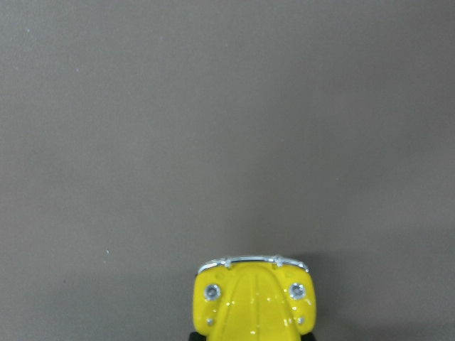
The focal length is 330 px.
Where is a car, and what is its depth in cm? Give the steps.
Location: (250, 298)
Opposite edges: (193, 298), (315, 298)
Size in the image = 315 − 193 = 122 px
True size ≈ 4.8 cm
Distance = focal length × true size / size in the image = 330 × 4.8 / 122 = 13.0 cm
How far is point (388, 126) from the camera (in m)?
0.175
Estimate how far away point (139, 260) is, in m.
0.180
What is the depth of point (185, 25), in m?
0.161
